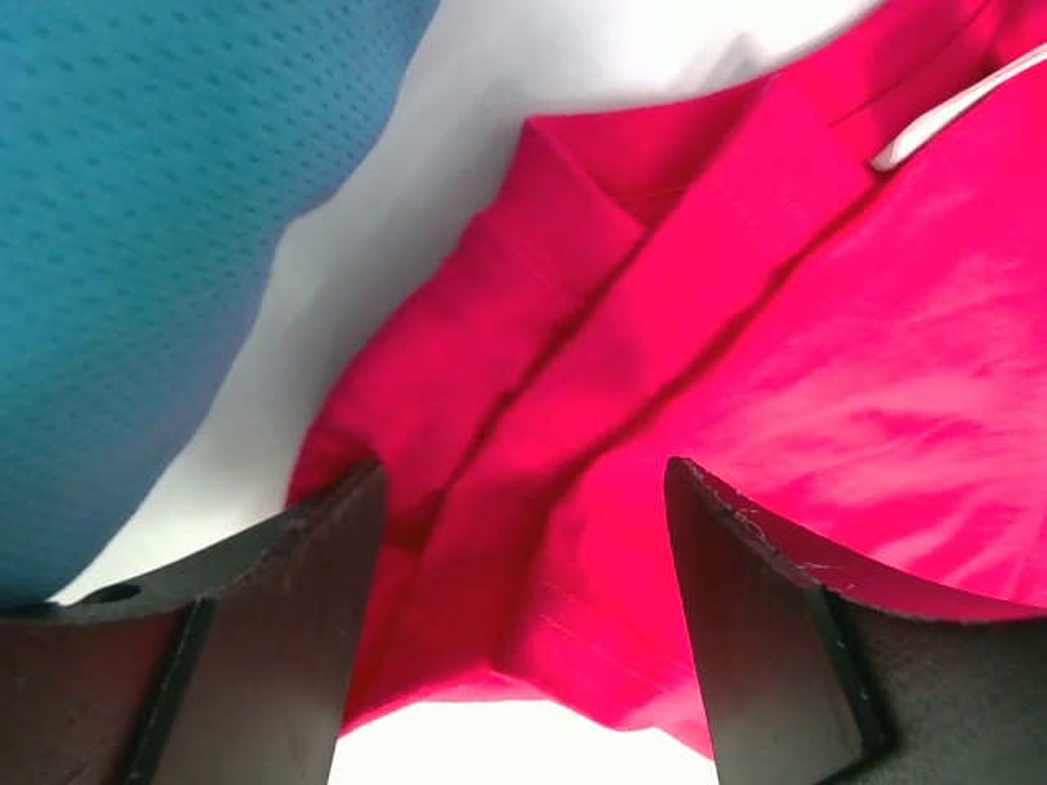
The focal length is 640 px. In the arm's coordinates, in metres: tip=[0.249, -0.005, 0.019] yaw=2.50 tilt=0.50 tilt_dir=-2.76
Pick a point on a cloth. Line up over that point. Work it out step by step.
Cloth: at (772, 295)
Where the gripper would land: (518, 467)
Offset right in the image ≈ 0.058 m
Offset up in the image ≈ 0.038 m
Image right, in the arm's axes = (cos(yaw), sin(yaw)) = (cos(2.50), sin(2.50)) = (-0.801, 0.598)
Image up, in the arm's axes = (-sin(yaw), cos(yaw)) = (-0.598, -0.801)
Move = offset right × image right + offset up × image up = 0.058 × (-0.801, 0.598) + 0.038 × (-0.598, -0.801) = (-0.069, 0.004) m
Target = tip + move = (0.249, -0.005) + (-0.069, 0.004) = (0.180, -0.001) m
Length of the move = √((-0.069)² + 0.004²) = 0.069 m
Lined up before the move (within 0.02 m)? 0.069 ≥ 0.02, so no
